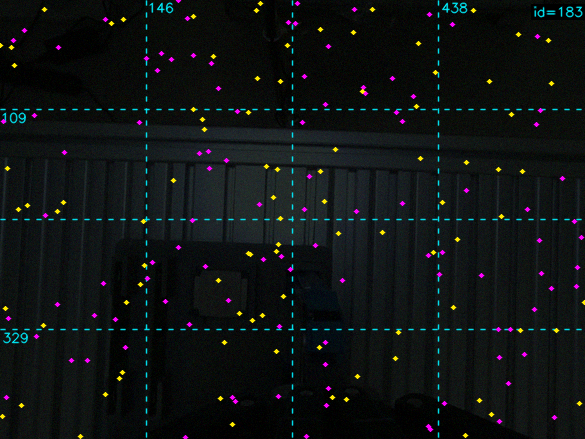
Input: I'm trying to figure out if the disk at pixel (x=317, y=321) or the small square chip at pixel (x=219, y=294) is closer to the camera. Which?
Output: The disk
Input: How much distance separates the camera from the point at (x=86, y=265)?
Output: Approx. 347 mm
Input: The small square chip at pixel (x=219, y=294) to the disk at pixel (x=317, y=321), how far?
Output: Approx. 158 mm
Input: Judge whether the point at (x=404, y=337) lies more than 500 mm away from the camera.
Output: No
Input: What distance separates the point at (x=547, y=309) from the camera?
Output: Approx. 346 mm
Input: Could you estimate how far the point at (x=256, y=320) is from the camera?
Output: Approx. 338 mm
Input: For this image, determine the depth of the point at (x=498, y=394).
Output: Approx. 342 mm
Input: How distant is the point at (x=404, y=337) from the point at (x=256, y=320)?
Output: Approx. 143 mm
